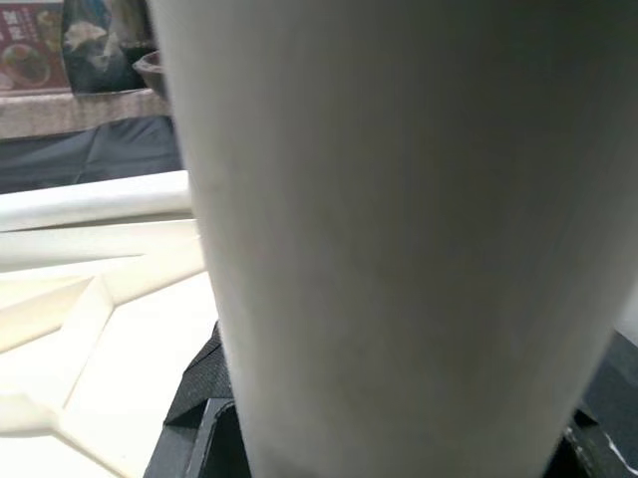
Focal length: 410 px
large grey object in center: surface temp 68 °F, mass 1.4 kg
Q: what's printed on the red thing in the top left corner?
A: pale writing and pictures of food
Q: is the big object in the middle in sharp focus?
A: No, it's blurry and looks too close to the camera to be in focus.
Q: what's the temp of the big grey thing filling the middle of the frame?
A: Can't tell its temperature from a photo.
Q: What is the distance between the camera and the point at (219, 102)?
A: Roughly 4.2 centimetres
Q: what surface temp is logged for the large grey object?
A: It's logged at 68 °F.
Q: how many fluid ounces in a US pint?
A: There are 16 US fluid ounces in a US pint.
Q: Would you say the point at (23, 23) or the point located at (399, 239) is farther from the camera?
A: The point at (23, 23)
Q: Depth-wise, the point at (224, 385) or the point at (326, 23): which comes first?
A: The point at (326, 23)
